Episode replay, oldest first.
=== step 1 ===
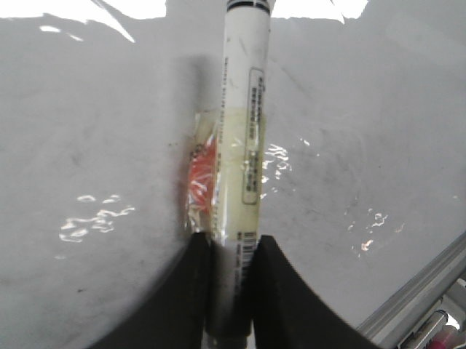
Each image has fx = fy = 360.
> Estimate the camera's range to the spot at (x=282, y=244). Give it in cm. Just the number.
14.6
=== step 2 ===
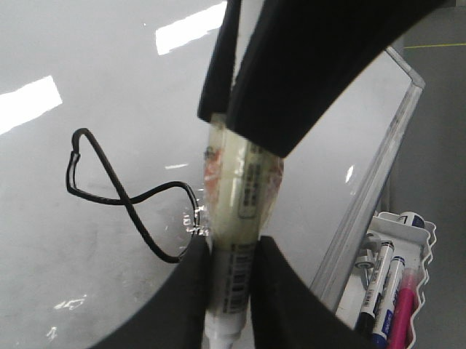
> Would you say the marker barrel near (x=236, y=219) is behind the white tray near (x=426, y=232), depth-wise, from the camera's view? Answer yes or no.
No
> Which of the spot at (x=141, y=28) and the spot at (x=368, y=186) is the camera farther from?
spot at (x=368, y=186)
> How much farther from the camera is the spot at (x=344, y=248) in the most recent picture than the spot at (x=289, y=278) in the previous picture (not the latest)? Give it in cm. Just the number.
17.3
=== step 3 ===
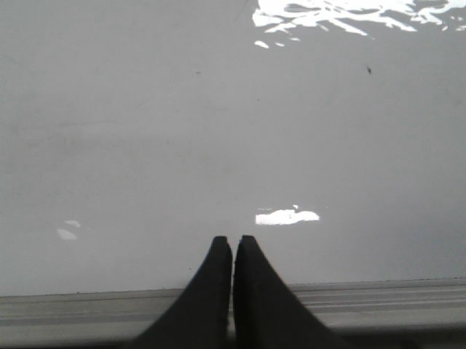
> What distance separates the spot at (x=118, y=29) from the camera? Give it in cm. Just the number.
16.8
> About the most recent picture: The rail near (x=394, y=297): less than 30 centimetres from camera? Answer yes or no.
Yes
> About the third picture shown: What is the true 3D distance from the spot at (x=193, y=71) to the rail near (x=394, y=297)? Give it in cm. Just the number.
13.1
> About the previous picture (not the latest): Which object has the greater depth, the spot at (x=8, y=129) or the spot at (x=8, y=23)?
spot at (x=8, y=23)
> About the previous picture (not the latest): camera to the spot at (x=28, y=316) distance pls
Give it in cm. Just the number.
13.8
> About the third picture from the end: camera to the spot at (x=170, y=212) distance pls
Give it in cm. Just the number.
11.7
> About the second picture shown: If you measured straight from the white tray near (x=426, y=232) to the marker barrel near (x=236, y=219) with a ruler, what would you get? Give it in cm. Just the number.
46.1
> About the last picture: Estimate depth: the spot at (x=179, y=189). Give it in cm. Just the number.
16.1
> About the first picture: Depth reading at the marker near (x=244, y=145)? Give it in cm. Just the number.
10.2
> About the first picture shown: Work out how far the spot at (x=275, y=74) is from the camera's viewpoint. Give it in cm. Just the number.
16.3
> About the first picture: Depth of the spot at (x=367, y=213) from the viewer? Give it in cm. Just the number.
19.1
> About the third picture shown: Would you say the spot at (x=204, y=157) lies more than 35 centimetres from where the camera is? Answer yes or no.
No
